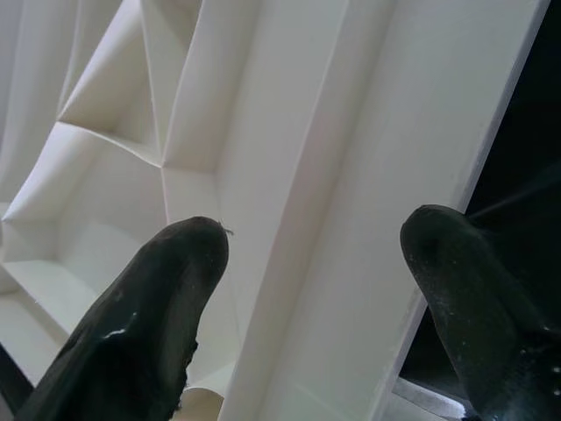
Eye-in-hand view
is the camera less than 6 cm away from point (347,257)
Nope
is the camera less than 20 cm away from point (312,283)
Yep
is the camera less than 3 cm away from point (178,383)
Nope
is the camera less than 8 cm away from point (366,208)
Nope
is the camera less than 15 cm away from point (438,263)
Yep
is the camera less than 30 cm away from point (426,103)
Yep
